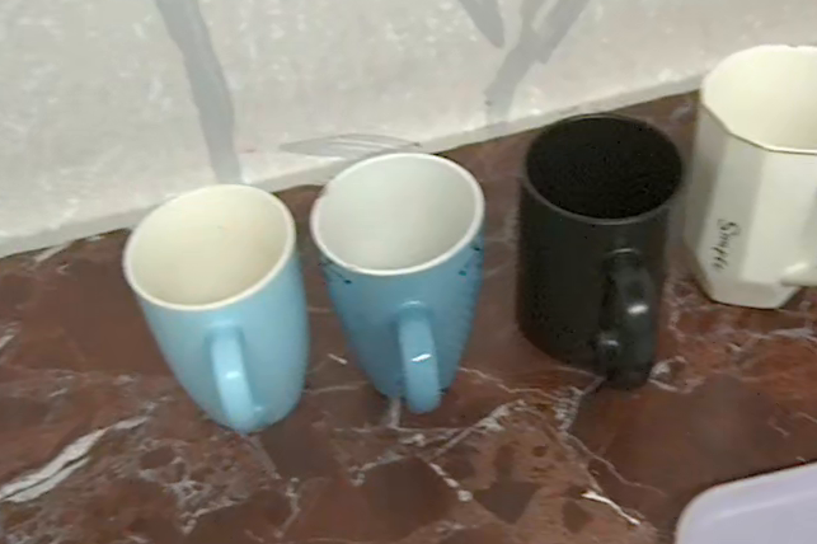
> In a per-half count of items, which half's total, left or right, does the white mug at (799, 111) add to?
Options: right | left
right
> If you sort the black mug at (605, 169) and the white mug at (799, 111) by x ascending, which is at index 0, the white mug at (799, 111) or the black mug at (605, 169)?
Options: the white mug | the black mug
the black mug
